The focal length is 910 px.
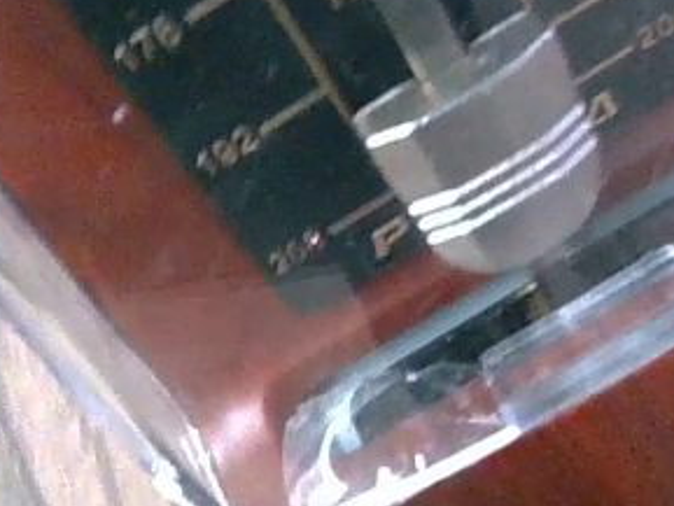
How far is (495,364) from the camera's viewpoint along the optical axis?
8.0cm

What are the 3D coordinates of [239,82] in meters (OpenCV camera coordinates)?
(-0.007, -0.012, 0.067)

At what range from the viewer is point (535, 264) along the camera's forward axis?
79 mm

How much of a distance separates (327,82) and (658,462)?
4.8cm

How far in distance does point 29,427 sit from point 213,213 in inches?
5.54

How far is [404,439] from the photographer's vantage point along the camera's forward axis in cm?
7.9

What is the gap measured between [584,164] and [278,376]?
3.2cm

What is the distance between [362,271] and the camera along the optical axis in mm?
76

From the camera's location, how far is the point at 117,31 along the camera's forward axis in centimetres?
6.3

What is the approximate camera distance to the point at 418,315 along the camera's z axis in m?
0.079

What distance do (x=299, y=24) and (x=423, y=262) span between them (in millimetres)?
23

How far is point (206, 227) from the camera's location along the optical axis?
0.231 feet

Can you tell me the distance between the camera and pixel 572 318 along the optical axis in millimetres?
81

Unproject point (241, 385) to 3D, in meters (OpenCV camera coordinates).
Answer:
(-0.008, 0.011, 0.078)

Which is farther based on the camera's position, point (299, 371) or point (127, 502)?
point (127, 502)

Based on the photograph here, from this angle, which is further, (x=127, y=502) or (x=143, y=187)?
(x=127, y=502)

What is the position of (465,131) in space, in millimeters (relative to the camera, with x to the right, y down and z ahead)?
(10, -10, 73)

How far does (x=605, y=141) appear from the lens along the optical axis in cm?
7.6
